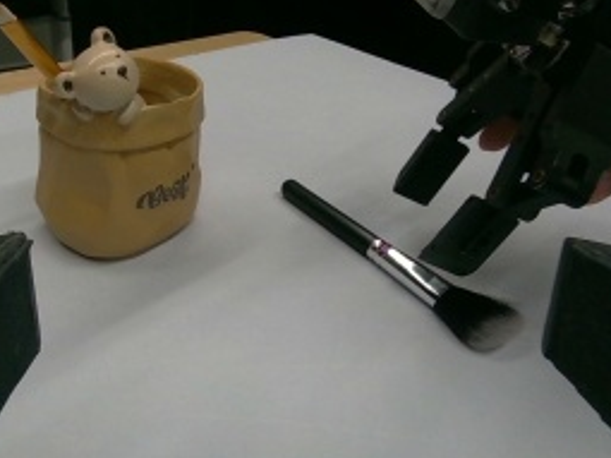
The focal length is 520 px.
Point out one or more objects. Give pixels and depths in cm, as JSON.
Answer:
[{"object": "makeup brush", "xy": [398, 269], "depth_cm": 27.3}, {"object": "yellow stick", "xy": [22, 41], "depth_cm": 17.5}, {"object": "tan pot", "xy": [116, 176], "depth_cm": 22.3}]

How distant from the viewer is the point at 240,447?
18.3 centimetres

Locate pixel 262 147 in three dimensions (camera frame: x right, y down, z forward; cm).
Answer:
(-3.2, -5.9, 37.9)

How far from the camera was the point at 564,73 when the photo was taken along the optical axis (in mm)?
207

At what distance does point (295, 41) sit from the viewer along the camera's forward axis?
0.617m

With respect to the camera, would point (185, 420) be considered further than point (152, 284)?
No

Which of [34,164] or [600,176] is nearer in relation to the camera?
[600,176]

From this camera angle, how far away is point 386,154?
403mm

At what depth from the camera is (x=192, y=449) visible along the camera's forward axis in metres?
0.178

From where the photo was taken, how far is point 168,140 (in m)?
0.232

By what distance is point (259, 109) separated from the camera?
0.436 m

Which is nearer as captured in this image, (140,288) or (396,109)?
(140,288)

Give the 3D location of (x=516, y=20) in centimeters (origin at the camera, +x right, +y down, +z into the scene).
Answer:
(7.7, -7.7, 20.2)

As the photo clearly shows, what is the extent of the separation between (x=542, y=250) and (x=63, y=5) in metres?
1.676

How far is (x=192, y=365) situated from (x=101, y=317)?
0.048 metres

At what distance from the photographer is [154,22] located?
1.968 m

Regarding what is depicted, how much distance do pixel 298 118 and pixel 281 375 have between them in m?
0.266

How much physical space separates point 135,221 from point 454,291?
15.6 cm
